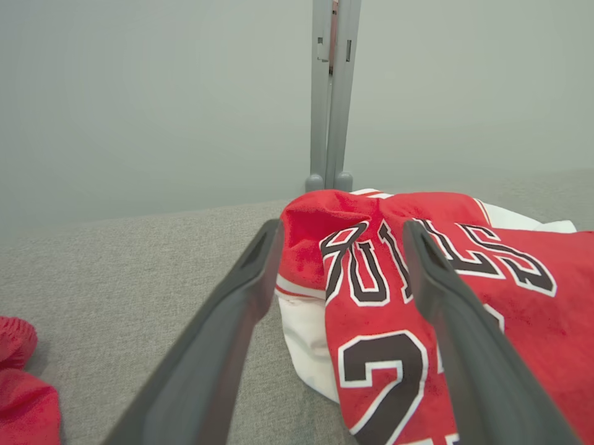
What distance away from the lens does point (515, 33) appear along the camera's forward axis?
1.714ft

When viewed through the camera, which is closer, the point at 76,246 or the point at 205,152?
the point at 76,246

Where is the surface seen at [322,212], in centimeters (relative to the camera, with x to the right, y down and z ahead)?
(1.6, -0.6, 18.4)

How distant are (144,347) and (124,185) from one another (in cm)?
47.1

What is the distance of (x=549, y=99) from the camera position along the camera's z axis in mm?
623

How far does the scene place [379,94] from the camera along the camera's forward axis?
0.562 meters

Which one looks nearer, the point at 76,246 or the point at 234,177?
the point at 76,246

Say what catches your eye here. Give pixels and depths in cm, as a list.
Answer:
- metal post [322,93]: 54.6 cm
- jersey [557,321]: 13.6 cm

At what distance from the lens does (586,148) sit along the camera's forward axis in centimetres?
73.0

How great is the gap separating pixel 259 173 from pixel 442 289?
0.571 meters

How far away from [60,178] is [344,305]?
61.2 cm

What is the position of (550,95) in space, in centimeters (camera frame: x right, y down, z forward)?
(58.6, -29.6, 61.5)

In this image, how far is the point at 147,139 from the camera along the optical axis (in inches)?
21.58

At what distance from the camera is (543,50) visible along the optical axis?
0.550 meters

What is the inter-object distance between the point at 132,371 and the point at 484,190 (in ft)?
1.360

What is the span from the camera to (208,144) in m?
0.570

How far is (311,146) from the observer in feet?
1.986

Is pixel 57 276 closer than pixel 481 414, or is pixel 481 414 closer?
pixel 481 414
